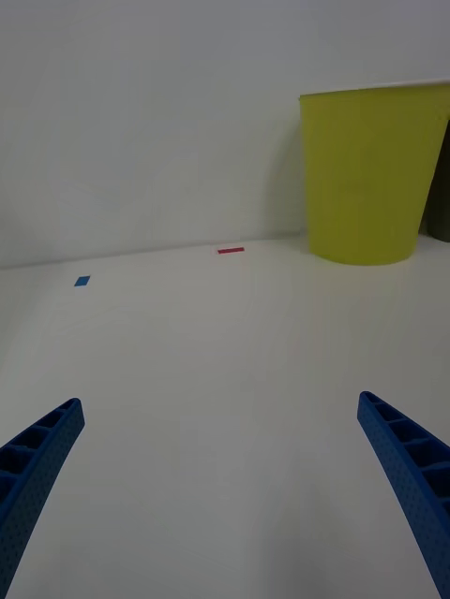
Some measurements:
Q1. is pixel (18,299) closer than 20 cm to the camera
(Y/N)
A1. N.

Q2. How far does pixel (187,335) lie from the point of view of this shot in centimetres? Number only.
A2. 40.0

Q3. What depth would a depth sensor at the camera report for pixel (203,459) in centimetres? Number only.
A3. 24.8

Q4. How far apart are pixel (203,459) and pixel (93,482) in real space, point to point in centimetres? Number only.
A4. 7.3

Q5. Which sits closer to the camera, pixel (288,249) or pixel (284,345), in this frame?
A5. pixel (284,345)

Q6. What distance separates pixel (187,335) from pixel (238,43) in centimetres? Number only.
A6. 43.5

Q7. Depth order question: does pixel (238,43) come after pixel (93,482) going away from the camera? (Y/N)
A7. Y.

